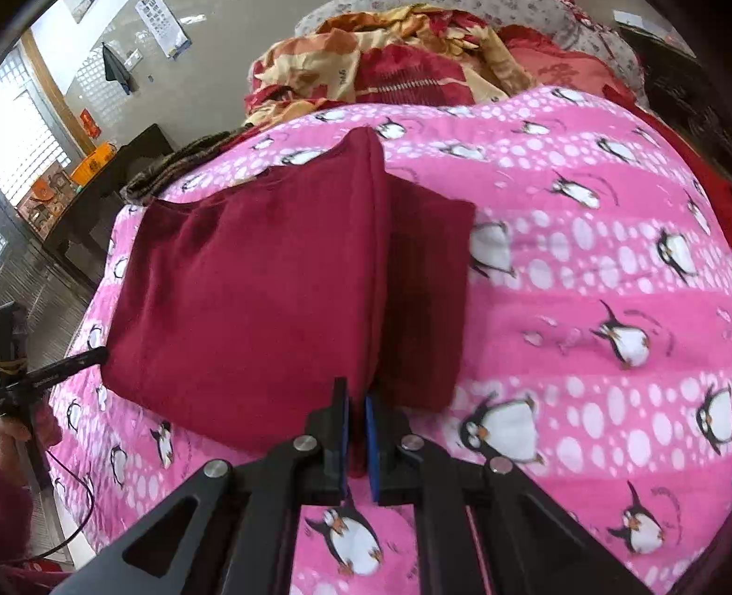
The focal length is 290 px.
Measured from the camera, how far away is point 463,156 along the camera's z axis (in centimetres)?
25.4

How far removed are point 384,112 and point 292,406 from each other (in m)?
0.40

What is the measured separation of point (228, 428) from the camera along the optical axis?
0.512 feet

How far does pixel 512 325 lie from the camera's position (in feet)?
0.58

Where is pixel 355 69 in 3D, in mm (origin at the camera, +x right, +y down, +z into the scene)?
(-15, -538, 517)

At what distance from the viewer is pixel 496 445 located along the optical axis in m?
0.14

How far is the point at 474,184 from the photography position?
0.719 feet

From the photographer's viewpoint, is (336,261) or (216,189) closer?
(336,261)

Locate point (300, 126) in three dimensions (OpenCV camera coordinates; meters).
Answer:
(-0.099, -0.271, 0.384)

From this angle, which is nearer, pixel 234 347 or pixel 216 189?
pixel 234 347

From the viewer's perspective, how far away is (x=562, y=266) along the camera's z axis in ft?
0.59

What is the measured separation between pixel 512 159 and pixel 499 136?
0.06m

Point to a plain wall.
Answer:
[216, 59]

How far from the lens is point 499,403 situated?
151mm

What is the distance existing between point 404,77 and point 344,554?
772 millimetres

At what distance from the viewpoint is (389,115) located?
1.138 ft

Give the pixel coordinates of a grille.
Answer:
(23, 132)

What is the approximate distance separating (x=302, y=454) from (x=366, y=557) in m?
0.11

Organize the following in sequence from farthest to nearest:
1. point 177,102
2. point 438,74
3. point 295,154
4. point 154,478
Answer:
point 177,102 > point 438,74 > point 295,154 > point 154,478
